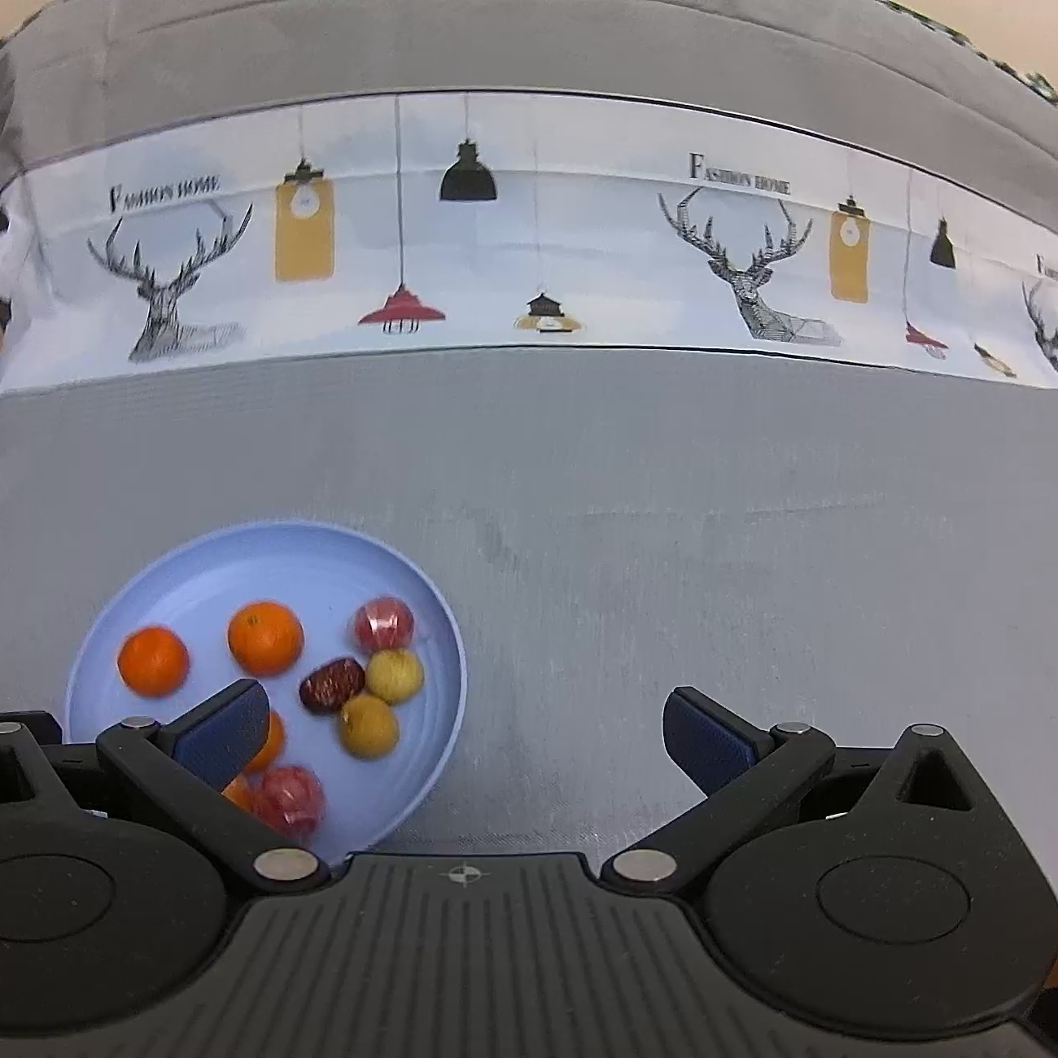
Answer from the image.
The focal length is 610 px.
Q1. Would the small yellow fruit at 392,677 turn out too wide for fingers spreading to 7 centimeters? Return a boolean.
A1. False

Q2. Which way does the blue plate at 325,570 need to move, left or right, to be horizontally centred in the photo?
A2. right

Q3. Hey, the place where the wrinkled dark red date-like fruit at 334,681 is: how would the small yellow fruit at 392,677 have to move to get there, in the camera's left/right, up/down and forward/back? (in centimeters) Count right and up and forward as positive.
A3. -2.8, -0.3, 0.3

